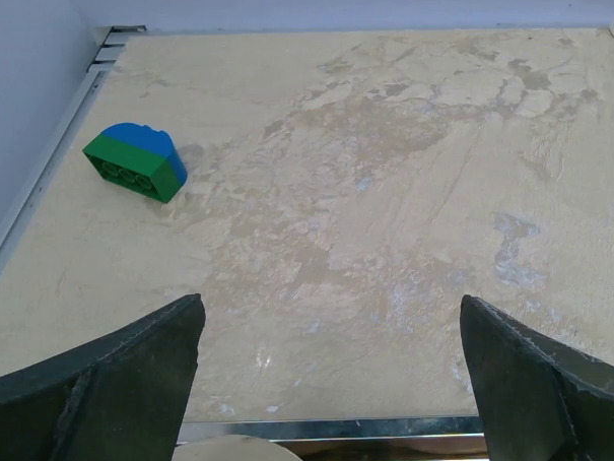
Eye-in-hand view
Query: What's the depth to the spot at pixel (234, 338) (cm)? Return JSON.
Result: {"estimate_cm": 26.7}
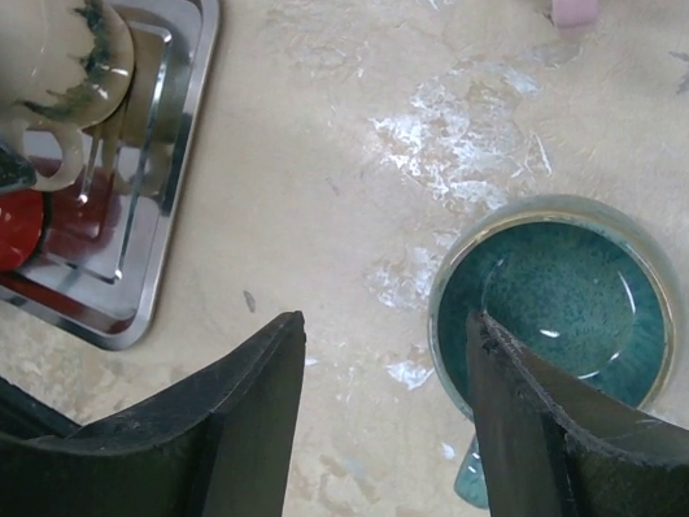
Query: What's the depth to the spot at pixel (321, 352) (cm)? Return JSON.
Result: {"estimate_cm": 34.1}
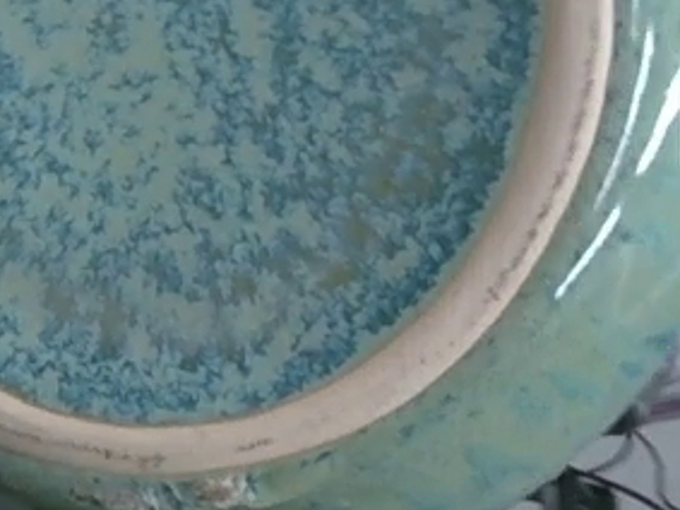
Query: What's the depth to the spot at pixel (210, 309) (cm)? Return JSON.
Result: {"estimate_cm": 8.1}
